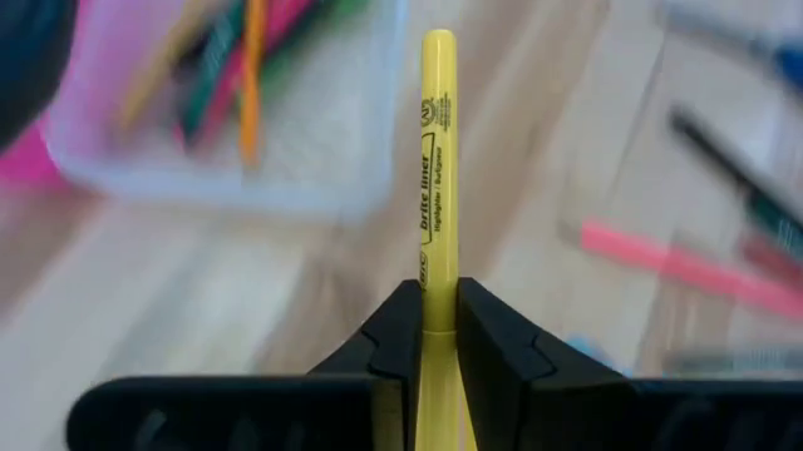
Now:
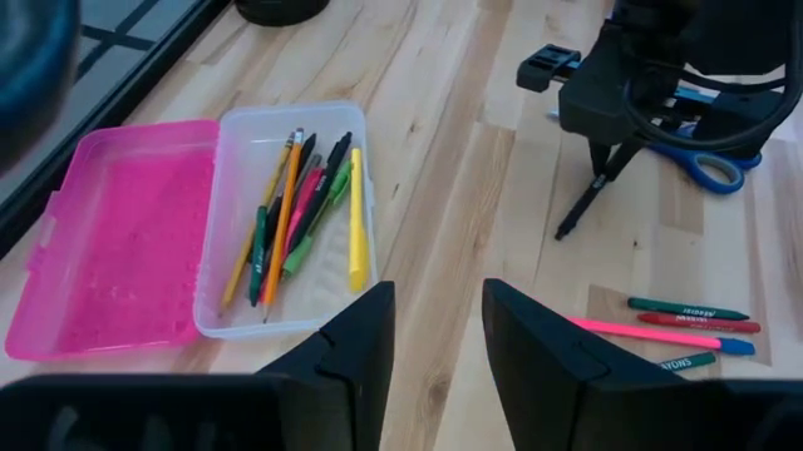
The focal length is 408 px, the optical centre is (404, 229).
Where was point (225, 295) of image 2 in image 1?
[123, 115]
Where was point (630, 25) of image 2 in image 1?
moved
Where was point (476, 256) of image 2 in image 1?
[531, 155]
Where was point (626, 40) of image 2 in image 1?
moved
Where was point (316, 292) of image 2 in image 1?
[284, 152]
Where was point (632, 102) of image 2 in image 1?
out of view
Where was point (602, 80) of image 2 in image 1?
moved
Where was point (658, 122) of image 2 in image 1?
out of view
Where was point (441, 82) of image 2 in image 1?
out of view
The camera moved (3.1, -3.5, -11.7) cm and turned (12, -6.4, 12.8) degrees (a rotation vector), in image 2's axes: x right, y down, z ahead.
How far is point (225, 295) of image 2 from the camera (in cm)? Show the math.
Match in image 1: (123, 115)
Lens distortion: small
Corrected for the turn = (123, 115) rotated by (-12, 6.4, -12.8) degrees = (183, 261)
Shift in x = 183 − 225 = -42 px
Pixels from centre = 183 − 404 = -221 px
Depth = (focal length × move right − pixels from centre × move ahead) ÷ shift = (408 × 3.1 − (-221) × (-11.7)) ÷ (-42) = (1264.8 − 2585.7) ÷ (-42) = -1320.9 ÷ (-42) = 31.5 cm
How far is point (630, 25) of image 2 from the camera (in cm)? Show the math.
Match in image 1: it moved, so can't triangulate
Depth by eye ≈ 26.7 cm
